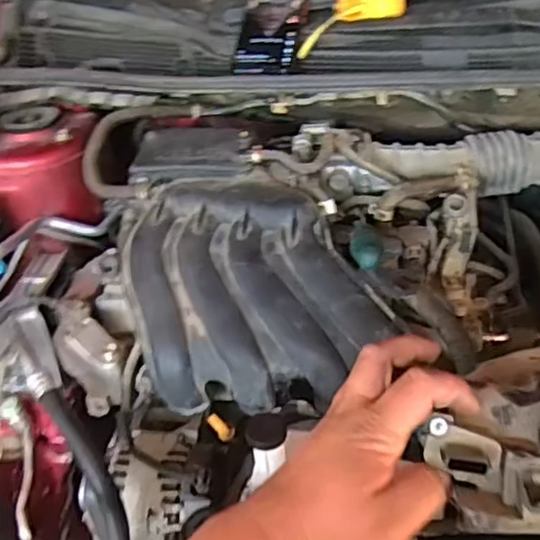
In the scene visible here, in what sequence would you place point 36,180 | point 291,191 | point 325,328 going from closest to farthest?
point 325,328 → point 291,191 → point 36,180

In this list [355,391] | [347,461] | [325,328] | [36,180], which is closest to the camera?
[347,461]

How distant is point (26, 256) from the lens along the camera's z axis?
954 millimetres

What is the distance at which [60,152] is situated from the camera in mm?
955

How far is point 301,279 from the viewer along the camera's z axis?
72.0cm

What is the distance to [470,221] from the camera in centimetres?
73.0

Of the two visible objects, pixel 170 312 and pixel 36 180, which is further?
pixel 36 180

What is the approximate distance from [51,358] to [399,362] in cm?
54.7

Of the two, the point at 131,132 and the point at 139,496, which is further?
the point at 131,132

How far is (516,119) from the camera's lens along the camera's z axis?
0.907 meters

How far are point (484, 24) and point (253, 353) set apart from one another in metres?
0.482

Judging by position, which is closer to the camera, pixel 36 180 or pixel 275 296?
pixel 275 296

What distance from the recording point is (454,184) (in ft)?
2.578

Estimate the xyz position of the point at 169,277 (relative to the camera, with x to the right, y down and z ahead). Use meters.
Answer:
(-0.111, 0.008, 0.747)

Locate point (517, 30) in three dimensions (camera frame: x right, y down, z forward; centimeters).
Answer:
(29.9, -29.0, 80.2)

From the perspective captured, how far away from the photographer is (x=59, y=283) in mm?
896

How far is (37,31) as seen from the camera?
0.987 m

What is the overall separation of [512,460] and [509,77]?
510 mm

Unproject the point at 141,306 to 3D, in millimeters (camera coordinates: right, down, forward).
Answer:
(-140, 40, 737)

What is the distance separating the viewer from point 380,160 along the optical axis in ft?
2.788

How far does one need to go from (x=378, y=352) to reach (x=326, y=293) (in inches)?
10.42

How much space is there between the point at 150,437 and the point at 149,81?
427mm

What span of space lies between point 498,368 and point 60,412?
443 millimetres
